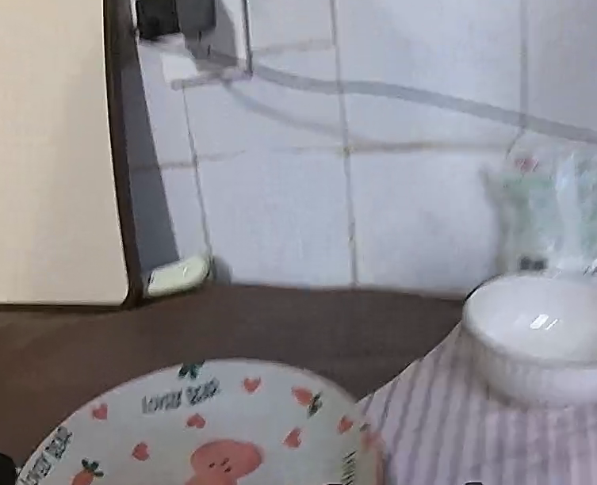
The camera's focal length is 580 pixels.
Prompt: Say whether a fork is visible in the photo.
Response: No, no fork is visible.

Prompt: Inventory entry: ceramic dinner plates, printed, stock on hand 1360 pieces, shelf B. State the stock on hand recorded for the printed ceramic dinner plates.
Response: The recorded stock on hand is 1360 pieces.

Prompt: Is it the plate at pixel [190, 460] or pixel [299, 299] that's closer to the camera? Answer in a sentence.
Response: Checking the plate at pixel [190, 460] against pixel [299, 299], the one with less depth is the plate at pixel [190, 460].

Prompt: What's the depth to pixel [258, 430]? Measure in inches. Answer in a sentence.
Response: The photo places pixel [258, 430] at a depth of 12.9 in.

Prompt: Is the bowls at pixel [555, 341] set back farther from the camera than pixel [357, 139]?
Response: Nope

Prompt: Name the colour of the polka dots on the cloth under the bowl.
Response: The cloth under the bowl has stripes, not polka dots.

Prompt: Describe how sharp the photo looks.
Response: Soft and somewhat blurry

